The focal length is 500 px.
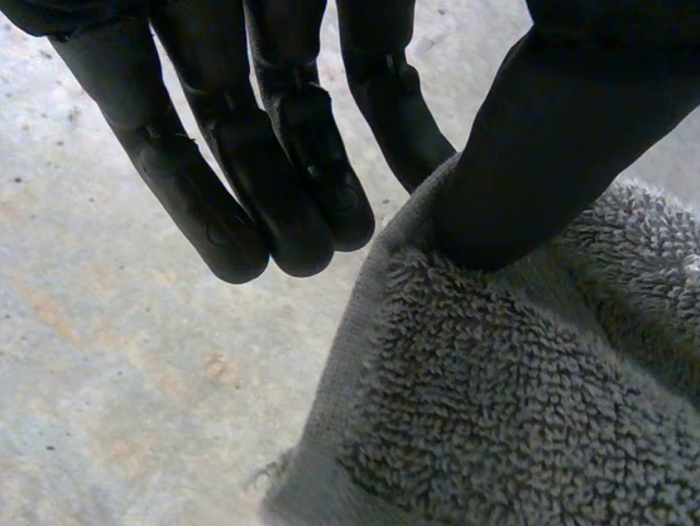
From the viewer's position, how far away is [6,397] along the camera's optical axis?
0.558 m

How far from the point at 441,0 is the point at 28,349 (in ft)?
2.519

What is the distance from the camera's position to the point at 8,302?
576 millimetres

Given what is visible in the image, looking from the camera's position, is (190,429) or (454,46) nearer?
(190,429)

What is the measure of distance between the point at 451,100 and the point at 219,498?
647mm

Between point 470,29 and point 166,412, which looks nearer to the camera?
point 166,412

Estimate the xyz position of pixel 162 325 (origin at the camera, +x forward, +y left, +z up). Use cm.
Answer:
(61.5, 23.3, -7.8)

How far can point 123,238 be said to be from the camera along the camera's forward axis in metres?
0.624

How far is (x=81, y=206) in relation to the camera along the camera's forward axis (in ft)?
2.032

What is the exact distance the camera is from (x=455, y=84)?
775 millimetres

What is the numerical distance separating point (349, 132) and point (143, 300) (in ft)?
1.217

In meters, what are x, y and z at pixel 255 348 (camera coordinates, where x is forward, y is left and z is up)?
(0.637, 0.121, -0.110)

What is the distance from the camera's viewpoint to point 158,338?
0.611 metres

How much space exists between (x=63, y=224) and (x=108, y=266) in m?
0.073

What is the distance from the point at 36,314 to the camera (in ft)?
1.907

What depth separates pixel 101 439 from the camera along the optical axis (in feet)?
1.882

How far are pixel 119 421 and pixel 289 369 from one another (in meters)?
0.210

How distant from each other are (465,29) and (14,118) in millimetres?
654

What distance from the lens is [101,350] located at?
0.591 metres

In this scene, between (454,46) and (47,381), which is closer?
(47,381)

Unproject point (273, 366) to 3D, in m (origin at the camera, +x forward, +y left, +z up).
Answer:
(0.638, 0.099, -0.133)
